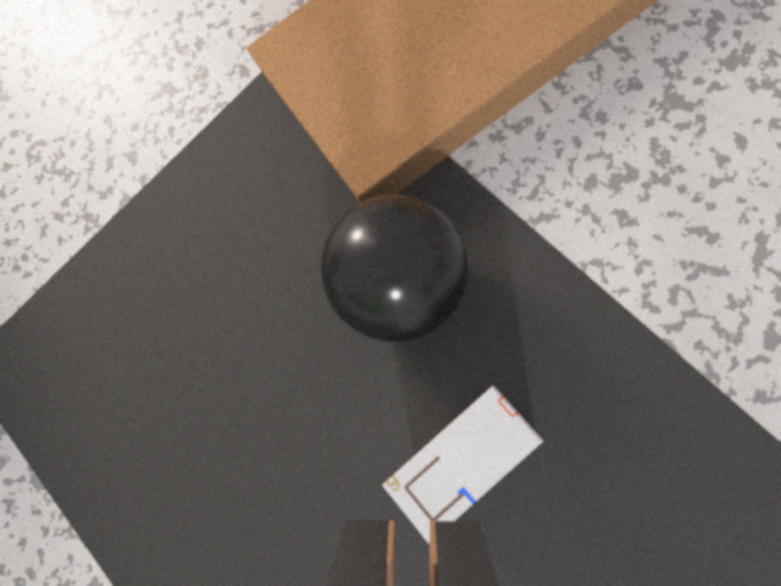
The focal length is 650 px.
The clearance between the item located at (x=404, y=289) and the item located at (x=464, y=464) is 3 cm.
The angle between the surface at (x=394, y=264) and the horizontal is 16 deg.
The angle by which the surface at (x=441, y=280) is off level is 52 deg.
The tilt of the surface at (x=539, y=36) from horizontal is 0 deg.
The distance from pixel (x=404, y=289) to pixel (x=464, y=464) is 6 cm.
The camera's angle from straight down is 17 deg.
